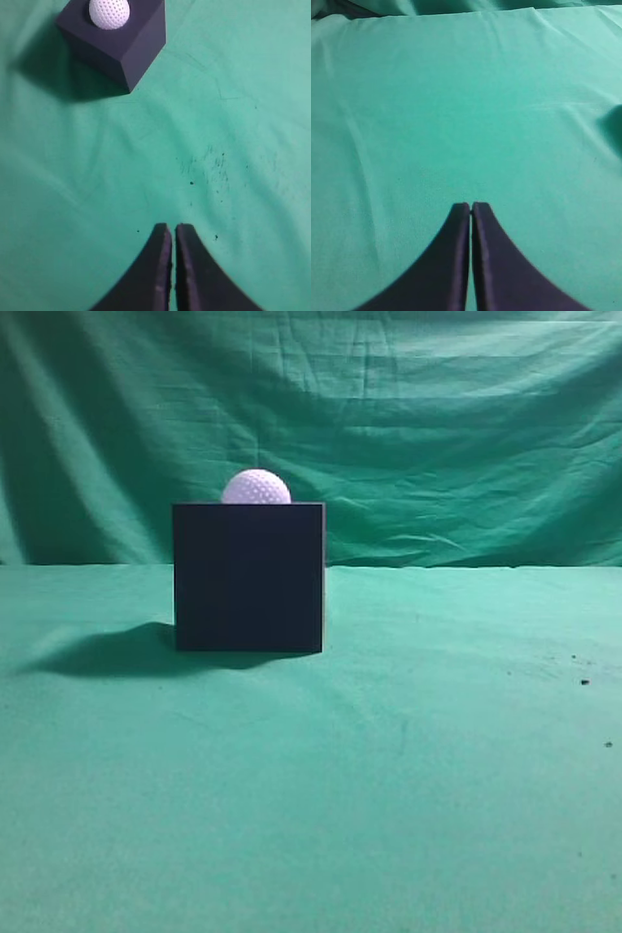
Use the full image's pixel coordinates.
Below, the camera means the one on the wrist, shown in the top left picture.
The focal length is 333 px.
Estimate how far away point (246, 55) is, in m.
0.424
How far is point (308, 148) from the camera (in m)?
0.392
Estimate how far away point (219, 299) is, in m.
0.072
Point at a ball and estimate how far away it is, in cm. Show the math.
Pixel: (109, 13)
Edge pixels: (90, 15), (129, 15)
Span in pixels = 129 - 90 = 39 px
Physical span ≈ 3.9 cm
Distance from the camera = focal length · physical span / span in pixels = 333 · 3.9 / 39 = 33.3 cm
